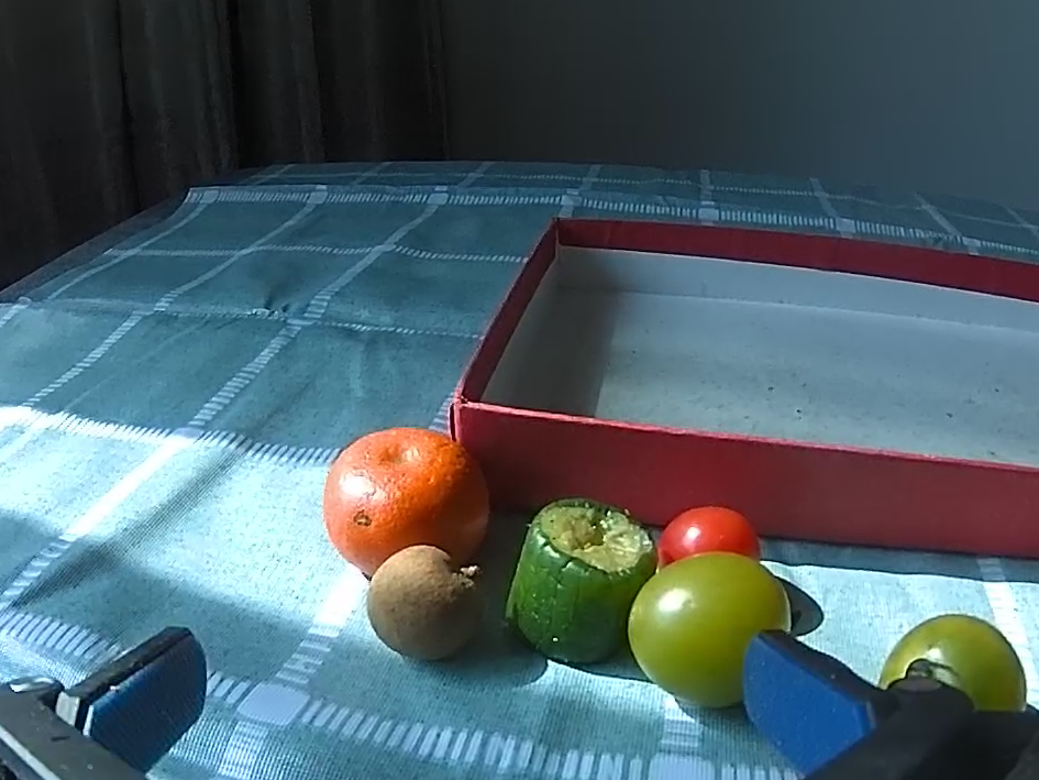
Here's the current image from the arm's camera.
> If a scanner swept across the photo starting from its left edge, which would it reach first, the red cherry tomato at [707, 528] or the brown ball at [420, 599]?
The brown ball.
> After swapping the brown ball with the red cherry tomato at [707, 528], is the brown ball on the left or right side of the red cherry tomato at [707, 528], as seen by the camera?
Right.
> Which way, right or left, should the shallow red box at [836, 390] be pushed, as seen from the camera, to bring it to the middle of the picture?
Left.
